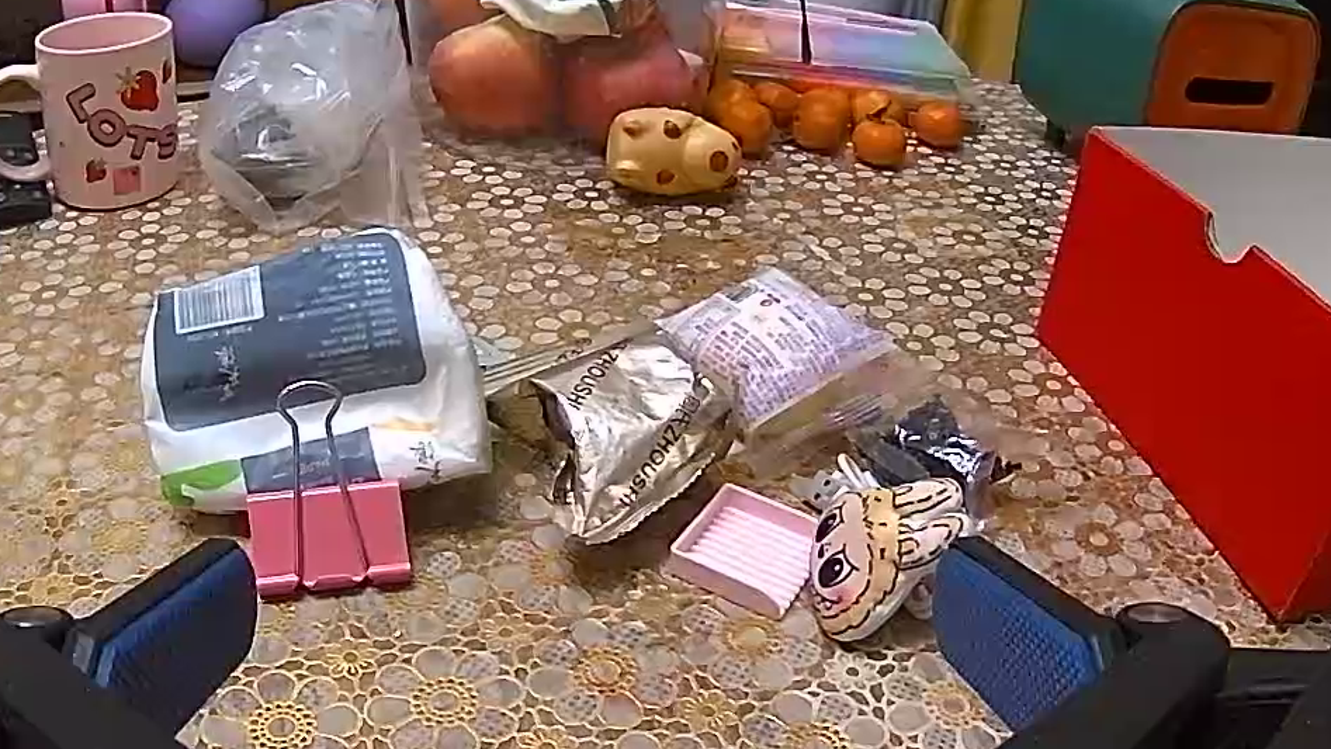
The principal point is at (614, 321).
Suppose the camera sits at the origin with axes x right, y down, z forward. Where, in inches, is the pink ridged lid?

(1.9, 3.4, 13.6)

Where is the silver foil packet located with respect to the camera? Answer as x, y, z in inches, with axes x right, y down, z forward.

(0.6, 1.8, 13.7)

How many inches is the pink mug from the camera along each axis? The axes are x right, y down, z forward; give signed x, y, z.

(-10.2, -3.9, 20.3)

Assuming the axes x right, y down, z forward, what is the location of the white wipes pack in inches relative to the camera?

(-3.7, 0.9, 13.1)

